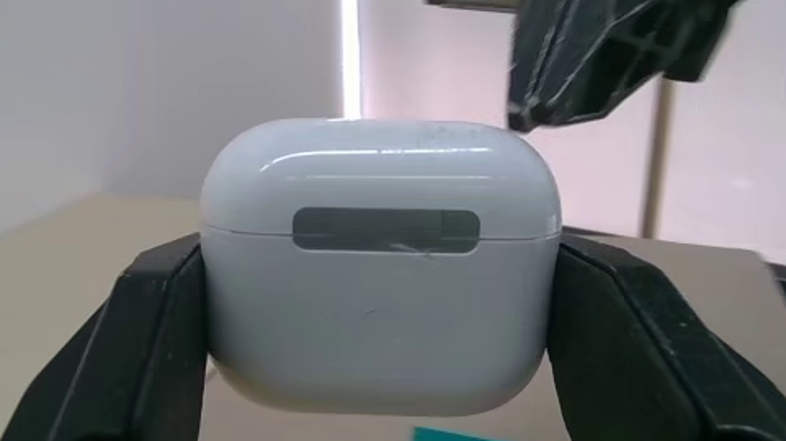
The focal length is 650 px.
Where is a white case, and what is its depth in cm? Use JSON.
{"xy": [381, 253], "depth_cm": 8.5}
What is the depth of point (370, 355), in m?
0.088
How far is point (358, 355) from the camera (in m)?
0.088
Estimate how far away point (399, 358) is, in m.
0.089
